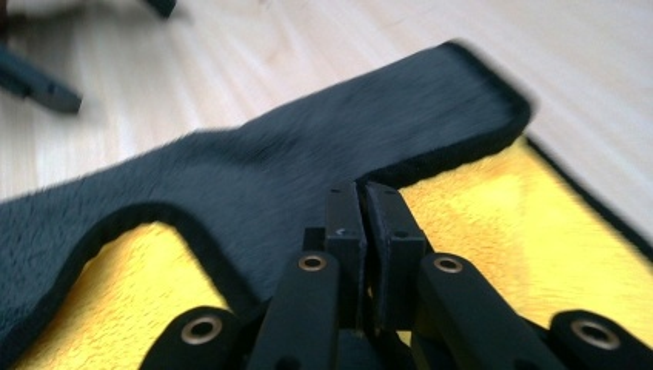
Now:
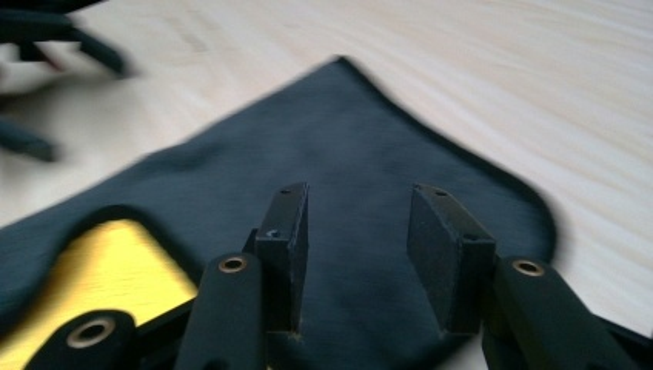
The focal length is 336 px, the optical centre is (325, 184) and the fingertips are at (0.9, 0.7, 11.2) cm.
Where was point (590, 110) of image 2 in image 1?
out of view
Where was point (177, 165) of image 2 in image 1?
[231, 153]
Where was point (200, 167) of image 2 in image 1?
[260, 158]
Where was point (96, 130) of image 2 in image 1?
[126, 81]
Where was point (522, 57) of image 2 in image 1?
out of view
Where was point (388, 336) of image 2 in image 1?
out of view
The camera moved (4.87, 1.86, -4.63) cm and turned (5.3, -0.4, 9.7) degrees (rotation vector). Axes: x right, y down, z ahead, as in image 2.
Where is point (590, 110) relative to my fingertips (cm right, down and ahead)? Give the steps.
Match in image 1: out of view, so can't triangulate
Depth: about 20.4 cm
Right of the camera: about 16.3 cm
Down from the camera: about -4.6 cm
Offset = (right, down, depth) - fingertips = (16.3, -4.6, 20.4) - (0.9, 0.7, 11.2) = (15.4, -5.3, 9.2) cm
Between the fingers? no
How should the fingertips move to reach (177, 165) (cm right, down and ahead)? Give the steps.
Match in image 1: (231, 153)
Lens distortion: small
Without the rotation = (231, 153) rotated by (-5.3, 0.4, -9.7) degrees = (232, 200)
Shift in x = 232 - 177 = 55 px
Pixels from centre = 232 - 325 = -93 px
Depth = (focal length * move right - pixels from centre * move ahead) / shift = (336 * 4.87 - (-93) * (-4.63)) / 55 = (1636.32 - 430.59) / 55 = 1205.73 / 55 = 21.9 cm
Right of the camera = (x - centre x) * depth / focal length = (177 - 325) * 21.9 / 336 = -9.6 cm
Down from the camera = (y - centre y) * depth / focal length = (165 - 184) * 21.9 / 336 = -1.2 cm
Offset = (right, down, depth) - fingertips = (-9.6, -1.2, 21.9) - (0.9, 0.7, 11.2) = (-10.5, -1.9, 10.7) cm
Between the fingers? no
